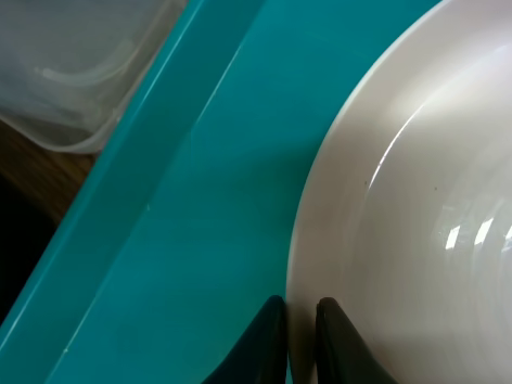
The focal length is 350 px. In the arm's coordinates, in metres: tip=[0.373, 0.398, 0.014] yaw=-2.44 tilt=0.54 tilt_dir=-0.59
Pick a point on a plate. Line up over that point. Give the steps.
Plate: pixel (477, 210)
Where the gripper would land: (299, 316)
Error right in the picture ≈ 0.047 m
Error up in the picture ≈ 0.028 m
Picture right, in the arm's axes = (cos(yaw), sin(yaw)) = (cos(-2.44), sin(-2.44)) = (-0.764, -0.645)
Picture up, in the arm's axes = (-sin(yaw), cos(yaw)) = (0.645, -0.764)
Move = error right × picture right + error up × picture up = 0.047 × (-0.764, -0.645) + 0.028 × (0.645, -0.764) = (-0.018, -0.052) m
New position = tip + move = (0.373, 0.398) + (-0.018, -0.052) = (0.355, 0.346) m
Length of the move = √((-0.018)² + (-0.052)²) = 0.055 m
Lined up before moving (within 0.02 m)? 0.055 ≥ 0.02, so no
